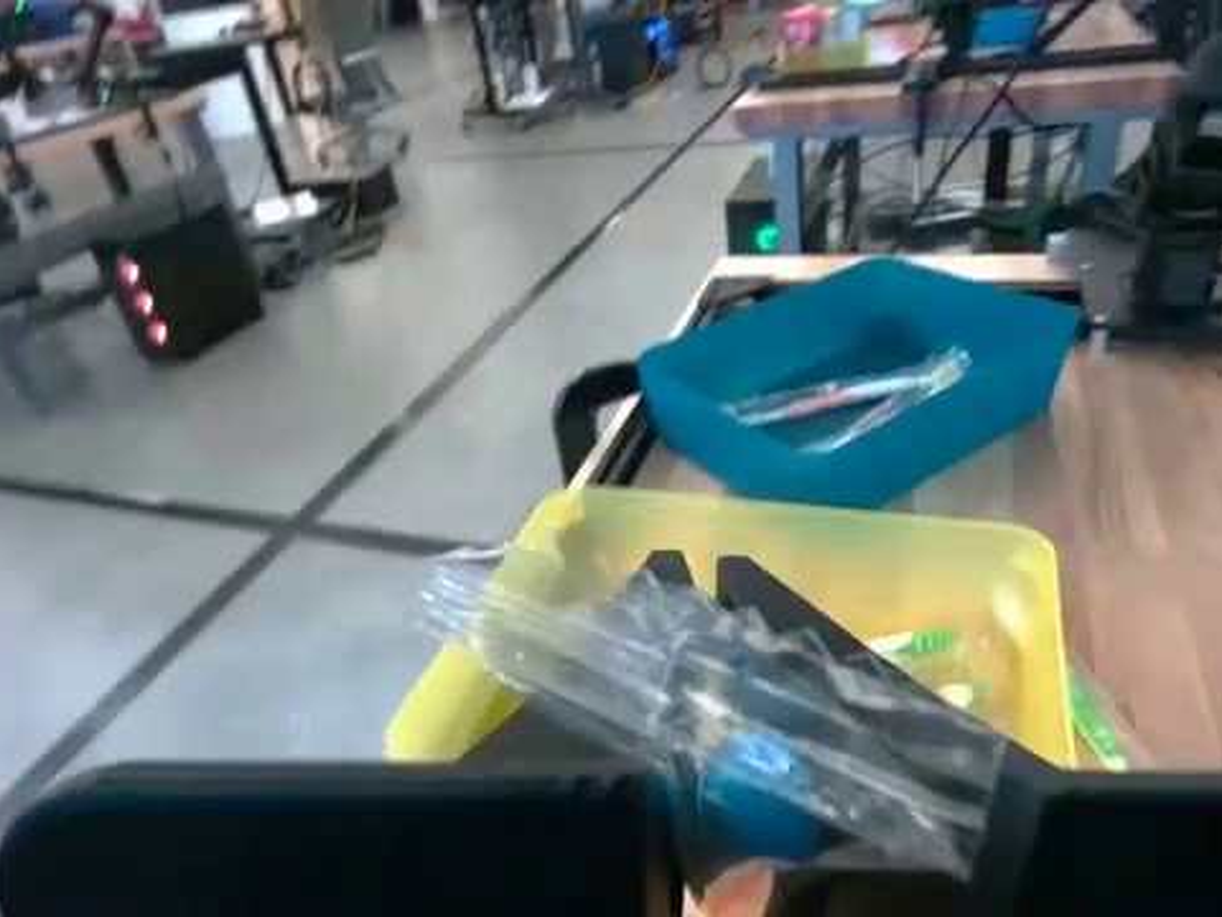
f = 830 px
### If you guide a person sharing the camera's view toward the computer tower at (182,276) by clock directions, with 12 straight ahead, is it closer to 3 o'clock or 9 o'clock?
9 o'clock

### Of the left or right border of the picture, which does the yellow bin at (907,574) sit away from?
left

